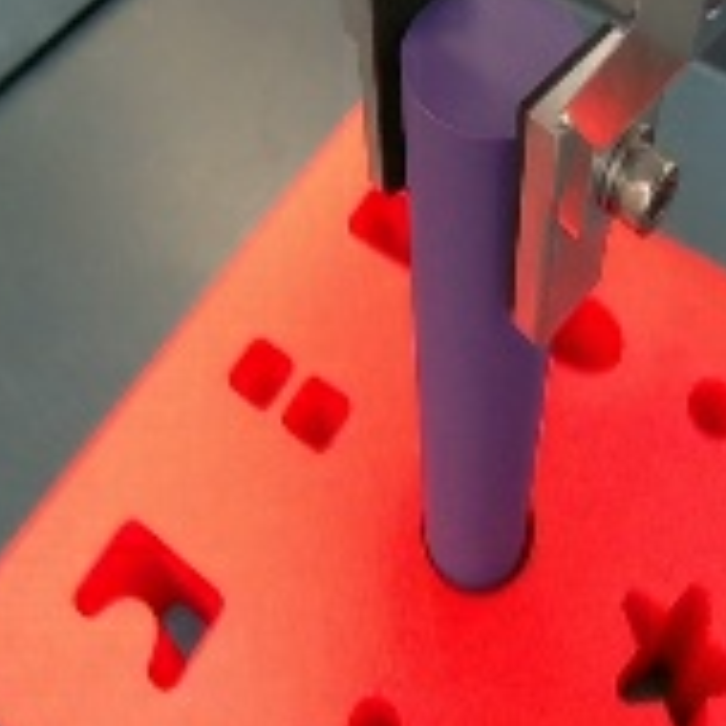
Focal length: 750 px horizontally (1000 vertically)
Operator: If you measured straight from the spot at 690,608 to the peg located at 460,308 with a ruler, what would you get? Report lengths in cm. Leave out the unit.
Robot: 12
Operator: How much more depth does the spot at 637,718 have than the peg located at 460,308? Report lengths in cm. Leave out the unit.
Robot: 4
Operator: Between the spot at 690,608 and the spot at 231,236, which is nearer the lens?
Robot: spot at 690,608
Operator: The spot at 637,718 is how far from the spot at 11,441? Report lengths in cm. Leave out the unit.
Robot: 26
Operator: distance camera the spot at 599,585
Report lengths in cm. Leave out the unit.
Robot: 22
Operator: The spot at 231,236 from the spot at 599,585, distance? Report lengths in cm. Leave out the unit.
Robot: 22
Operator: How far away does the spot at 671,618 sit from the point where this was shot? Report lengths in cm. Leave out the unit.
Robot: 23
